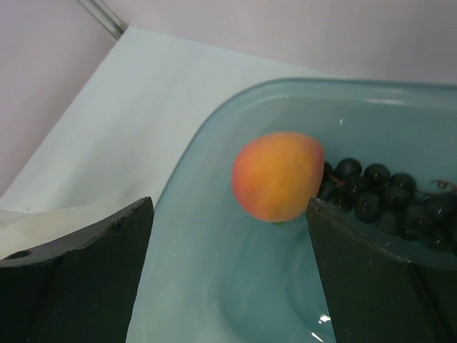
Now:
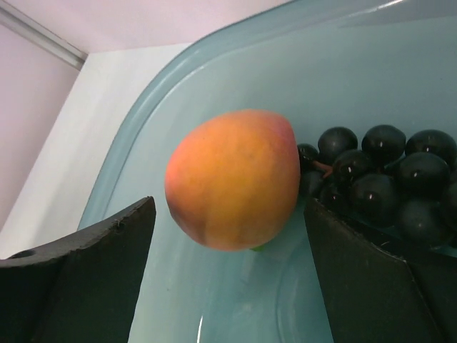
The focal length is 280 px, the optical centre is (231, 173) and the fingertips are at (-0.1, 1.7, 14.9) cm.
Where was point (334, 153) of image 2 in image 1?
[347, 174]
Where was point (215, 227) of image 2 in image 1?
[268, 204]
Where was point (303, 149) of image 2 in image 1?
[325, 166]
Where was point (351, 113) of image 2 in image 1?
[361, 151]
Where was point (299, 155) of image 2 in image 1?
[323, 170]
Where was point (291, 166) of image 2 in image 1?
[321, 177]
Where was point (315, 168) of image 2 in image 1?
[329, 179]
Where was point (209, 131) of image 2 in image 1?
[275, 143]
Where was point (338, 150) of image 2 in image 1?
[350, 173]
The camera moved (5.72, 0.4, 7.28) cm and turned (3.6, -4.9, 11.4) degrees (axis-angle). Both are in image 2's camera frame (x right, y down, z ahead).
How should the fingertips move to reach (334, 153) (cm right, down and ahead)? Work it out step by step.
In image 1: (347, 174)
Lens distortion: small
Corrected for the turn = (347, 174) rotated by (-3.6, 4.9, -11.4) degrees = (376, 166)
Shift in x = 376 − 334 = 42 px
Pixels from centre = 376 − 231 = 145 px
Depth = (focal length × move right − pixels from centre × move ahead) / shift = (280 × 5.72 − 145 × 7.28) / 42 = (1601.6 − 1055.6) / 42 = 546 / 42 = 13.0 cm
Right of the camera = (x − centre x) × depth / focal length = (334 − 231) × 13.0 / 280 = 4.8 cm
Down from the camera = (y − centre y) × depth / focal length = (153 − 173) × 13.0 / 280 = -0.9 cm
Offset = (right, down, depth) − fingertips = (4.8, -0.9, 13.0) − (-0.1, 1.7, 14.9) = (4.9, -2.6, -1.9) cm
Between the fingers? no
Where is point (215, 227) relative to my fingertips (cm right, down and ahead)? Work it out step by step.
In image 1: (268, 204)
Lens distortion: small
Corrected for the turn = (268, 204) rotated by (-3.6, 4.9, -11.4) degrees = (300, 212)
Shift in x = 300 − 215 = 85 px
Pixels from centre = 300 − 231 = 69 px
Depth = (focal length × move right − pixels from centre × move ahead) / shift = (280 × 5.72 − 69 × 7.28) / 85 = (1601.6 − 502.32) / 85 = 1099.28 / 85 = 12.9 cm
Right of the camera = (x − centre x) × depth / focal length = (215 − 231) × 12.9 / 280 = -0.7 cm
Down from the camera = (y − centre y) × depth / focal length = (227 − 173) × 12.9 / 280 = 2.5 cm
Offset = (right, down, depth) − fingertips = (-0.7, 2.5, 12.9) − (-0.1, 1.7, 14.9) = (-0.6, 0.8, -2.0) cm
Between the fingers? maybe
